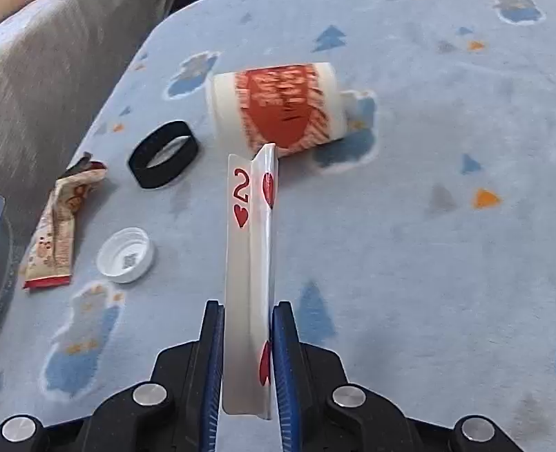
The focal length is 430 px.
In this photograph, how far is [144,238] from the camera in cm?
28.1

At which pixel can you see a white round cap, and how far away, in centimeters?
(126, 255), 28.3 centimeters

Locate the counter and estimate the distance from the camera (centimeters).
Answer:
(523, 160), 23.0 centimeters

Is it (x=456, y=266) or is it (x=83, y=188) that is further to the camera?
(x=83, y=188)

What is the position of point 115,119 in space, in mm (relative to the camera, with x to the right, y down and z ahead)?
(-171, -112, 416)

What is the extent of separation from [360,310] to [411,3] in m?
0.344

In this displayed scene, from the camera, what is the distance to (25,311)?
0.279m

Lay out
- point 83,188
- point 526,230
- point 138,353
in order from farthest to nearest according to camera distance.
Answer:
point 83,188
point 138,353
point 526,230

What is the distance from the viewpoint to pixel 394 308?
0.202 m

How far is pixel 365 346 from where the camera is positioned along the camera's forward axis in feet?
0.640

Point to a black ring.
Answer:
(164, 155)

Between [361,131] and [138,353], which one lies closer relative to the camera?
[138,353]

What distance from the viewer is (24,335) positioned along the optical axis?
263 mm

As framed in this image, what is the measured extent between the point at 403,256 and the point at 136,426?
0.178 m

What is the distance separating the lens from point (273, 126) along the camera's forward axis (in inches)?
10.03

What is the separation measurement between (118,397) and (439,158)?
0.770ft

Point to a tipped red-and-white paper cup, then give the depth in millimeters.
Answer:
(281,108), 251 millimeters

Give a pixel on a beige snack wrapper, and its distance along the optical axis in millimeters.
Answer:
[56, 240], 295 millimeters

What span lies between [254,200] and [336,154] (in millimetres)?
165

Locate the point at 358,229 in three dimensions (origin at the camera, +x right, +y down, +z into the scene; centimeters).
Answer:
(4.6, 0.2, 24.0)

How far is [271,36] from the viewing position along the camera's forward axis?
0.425 m

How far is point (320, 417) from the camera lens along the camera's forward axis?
0.247 feet
